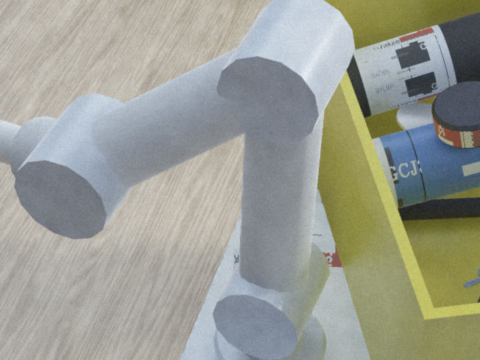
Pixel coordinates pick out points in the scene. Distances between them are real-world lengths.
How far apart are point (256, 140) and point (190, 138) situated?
0.07 metres

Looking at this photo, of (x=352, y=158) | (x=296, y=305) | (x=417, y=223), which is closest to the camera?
(x=296, y=305)

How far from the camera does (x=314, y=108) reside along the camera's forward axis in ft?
3.56

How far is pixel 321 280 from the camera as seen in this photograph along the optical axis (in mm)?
1341

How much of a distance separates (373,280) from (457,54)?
0.38m

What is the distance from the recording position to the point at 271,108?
110.3 cm

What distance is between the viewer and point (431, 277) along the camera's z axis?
1506 millimetres

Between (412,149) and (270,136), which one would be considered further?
(412,149)

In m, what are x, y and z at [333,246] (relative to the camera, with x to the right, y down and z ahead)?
(0.114, 0.081, 1.545)

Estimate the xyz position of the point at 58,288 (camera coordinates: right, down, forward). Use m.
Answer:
(-0.355, 0.211, 2.459)

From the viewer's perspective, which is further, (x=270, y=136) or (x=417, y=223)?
(x=417, y=223)

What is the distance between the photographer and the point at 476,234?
1.56m

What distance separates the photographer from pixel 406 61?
5.242 feet

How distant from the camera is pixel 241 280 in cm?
130.1

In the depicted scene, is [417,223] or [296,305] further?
[417,223]

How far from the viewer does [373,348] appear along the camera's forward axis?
1.39 metres

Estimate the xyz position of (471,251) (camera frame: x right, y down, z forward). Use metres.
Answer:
(0.282, 0.087, 1.538)

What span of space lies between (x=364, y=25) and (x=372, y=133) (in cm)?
14.4

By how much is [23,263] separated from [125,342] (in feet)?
0.96

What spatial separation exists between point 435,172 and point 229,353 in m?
0.32

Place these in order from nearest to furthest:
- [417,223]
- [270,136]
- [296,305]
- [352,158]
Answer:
[270,136]
[296,305]
[352,158]
[417,223]

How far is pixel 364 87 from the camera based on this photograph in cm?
160.1

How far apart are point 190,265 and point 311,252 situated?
3.907 feet
